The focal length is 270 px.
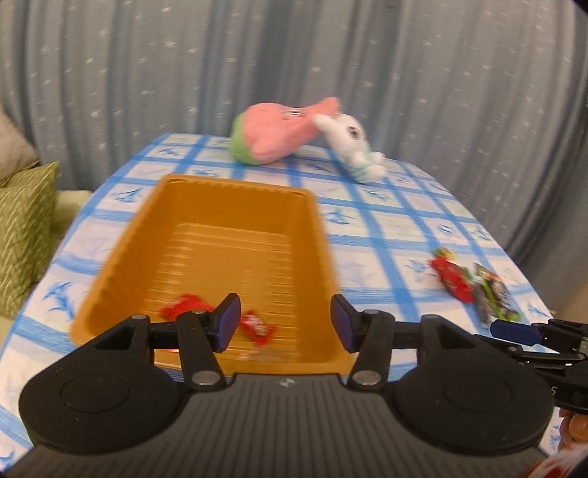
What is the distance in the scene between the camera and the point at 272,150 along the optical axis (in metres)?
0.51

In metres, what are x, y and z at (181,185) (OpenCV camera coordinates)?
(-0.144, -0.065, 0.354)

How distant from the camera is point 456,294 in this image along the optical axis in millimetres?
332

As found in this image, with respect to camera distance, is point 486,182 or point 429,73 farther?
point 486,182

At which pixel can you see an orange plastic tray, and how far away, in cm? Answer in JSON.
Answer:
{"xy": [221, 191], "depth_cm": 36.4}

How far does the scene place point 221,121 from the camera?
752 mm

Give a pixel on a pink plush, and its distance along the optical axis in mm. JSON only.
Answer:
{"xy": [276, 134], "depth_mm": 513}

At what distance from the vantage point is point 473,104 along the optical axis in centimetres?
71.3

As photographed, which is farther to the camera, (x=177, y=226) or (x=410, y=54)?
(x=410, y=54)

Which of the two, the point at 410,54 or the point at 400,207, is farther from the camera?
the point at 410,54

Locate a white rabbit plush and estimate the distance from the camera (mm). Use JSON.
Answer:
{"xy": [353, 143], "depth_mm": 526}

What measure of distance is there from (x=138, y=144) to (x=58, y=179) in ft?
1.36

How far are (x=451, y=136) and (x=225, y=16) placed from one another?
831 mm

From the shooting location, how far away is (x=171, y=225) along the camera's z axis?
0.35 meters

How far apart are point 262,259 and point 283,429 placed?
30.5 centimetres

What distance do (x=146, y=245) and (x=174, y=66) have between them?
623mm

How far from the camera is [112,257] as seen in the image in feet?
0.71

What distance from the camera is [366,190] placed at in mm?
572

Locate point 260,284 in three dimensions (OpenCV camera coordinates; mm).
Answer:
(-30, 60, 313)

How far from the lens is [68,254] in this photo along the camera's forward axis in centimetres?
27.6
